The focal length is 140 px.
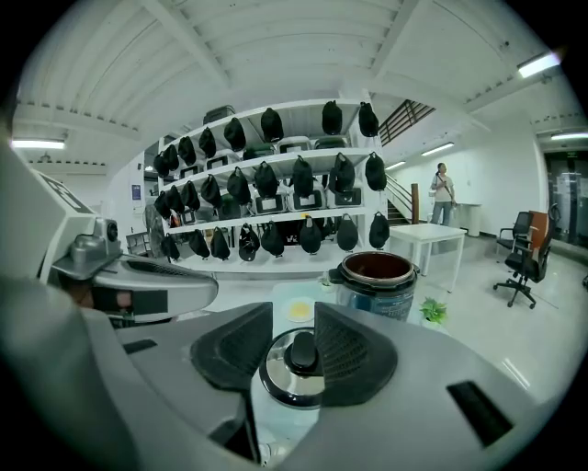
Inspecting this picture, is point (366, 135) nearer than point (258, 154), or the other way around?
point (366, 135)

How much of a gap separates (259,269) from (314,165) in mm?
987

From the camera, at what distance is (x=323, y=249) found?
137.0 cm

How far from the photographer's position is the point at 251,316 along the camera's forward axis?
3.24 inches

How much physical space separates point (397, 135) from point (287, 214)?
5.05m

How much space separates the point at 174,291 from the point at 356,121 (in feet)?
5.34

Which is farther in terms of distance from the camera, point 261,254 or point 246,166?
point 261,254

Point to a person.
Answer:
[441, 196]

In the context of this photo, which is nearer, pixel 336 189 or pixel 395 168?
pixel 336 189

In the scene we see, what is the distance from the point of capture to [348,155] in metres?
0.87

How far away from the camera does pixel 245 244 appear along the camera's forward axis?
1047 mm

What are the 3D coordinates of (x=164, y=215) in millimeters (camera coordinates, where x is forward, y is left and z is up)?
(1050, 1230, 186)

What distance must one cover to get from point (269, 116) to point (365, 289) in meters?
1.09

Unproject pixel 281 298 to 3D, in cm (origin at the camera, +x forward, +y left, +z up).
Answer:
(62.2, 5.1, -30.2)

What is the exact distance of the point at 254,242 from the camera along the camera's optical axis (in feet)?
3.33

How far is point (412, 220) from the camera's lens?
327.4cm

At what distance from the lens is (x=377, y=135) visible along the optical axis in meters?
0.79

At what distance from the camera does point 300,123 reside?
1094 mm
